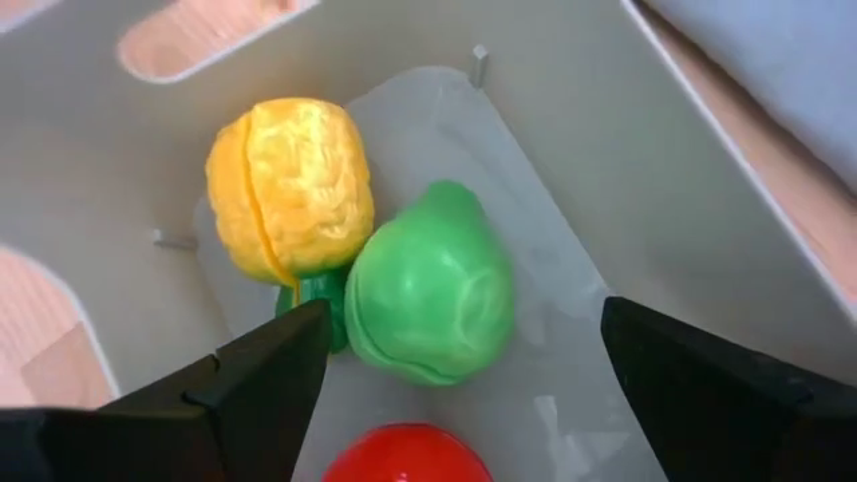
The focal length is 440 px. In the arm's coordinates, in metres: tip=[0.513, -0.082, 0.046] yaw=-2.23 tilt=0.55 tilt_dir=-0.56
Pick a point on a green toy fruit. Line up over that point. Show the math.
Green toy fruit: pixel (430, 292)
Going straight down, the gripper lands at: (471, 320)
Gap right in the picture ≈ -0.010 m
Gap up in the picture ≈ 0.006 m
Picture right, in the arm's axes = (cos(yaw), sin(yaw)) = (cos(-2.23), sin(-2.23)) = (-0.612, -0.790)
Picture up, in the arm's axes = (-sin(yaw), cos(yaw)) = (0.790, -0.612)
Move = gap right × picture right + gap up × picture up = -0.010 × (-0.612, -0.790) + 0.006 × (0.790, -0.612) = (0.011, 0.004) m
Goal = tip + move = (0.513, -0.082) + (0.011, 0.004) = (0.524, -0.078) m
Length of the move = √(0.011² + 0.004²) = 0.012 m
Lined up before the move (within 0.02 m)? 0.012 < 0.02, so yes
